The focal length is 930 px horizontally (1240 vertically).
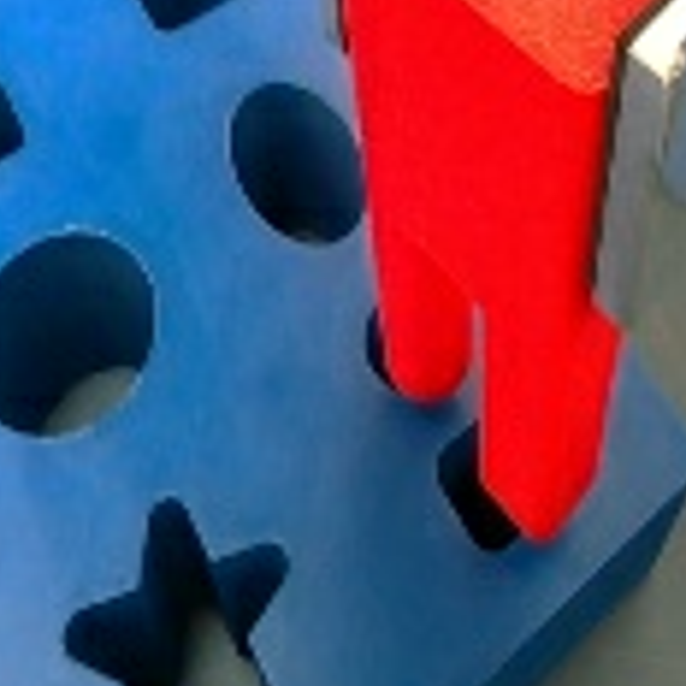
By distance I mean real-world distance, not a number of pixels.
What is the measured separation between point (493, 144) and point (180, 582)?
0.142m

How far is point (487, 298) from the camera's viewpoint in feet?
0.482

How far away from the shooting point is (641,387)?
0.705ft

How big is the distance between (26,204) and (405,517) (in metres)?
0.115

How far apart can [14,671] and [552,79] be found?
0.478ft

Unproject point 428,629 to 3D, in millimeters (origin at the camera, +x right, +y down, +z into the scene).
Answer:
(18, 45, 195)

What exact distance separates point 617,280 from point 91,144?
0.549ft

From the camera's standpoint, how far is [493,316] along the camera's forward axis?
0.488 feet

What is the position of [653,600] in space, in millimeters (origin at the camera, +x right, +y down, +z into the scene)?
(85, 53, 246)

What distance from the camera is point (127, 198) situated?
243 mm

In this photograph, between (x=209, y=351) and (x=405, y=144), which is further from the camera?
(x=209, y=351)

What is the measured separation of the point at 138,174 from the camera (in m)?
0.246

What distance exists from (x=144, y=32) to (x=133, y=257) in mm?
58

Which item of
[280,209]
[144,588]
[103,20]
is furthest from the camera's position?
[280,209]

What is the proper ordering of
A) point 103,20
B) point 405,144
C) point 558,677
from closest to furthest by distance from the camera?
point 405,144 < point 558,677 < point 103,20

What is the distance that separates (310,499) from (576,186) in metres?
0.107

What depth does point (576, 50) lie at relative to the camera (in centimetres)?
10.7

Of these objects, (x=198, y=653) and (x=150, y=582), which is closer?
(x=150, y=582)

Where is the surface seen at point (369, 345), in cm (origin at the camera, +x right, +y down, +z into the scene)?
(0.7, 0.0, 22.8)

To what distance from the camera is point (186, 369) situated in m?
0.222

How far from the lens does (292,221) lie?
296 millimetres

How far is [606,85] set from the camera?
104mm
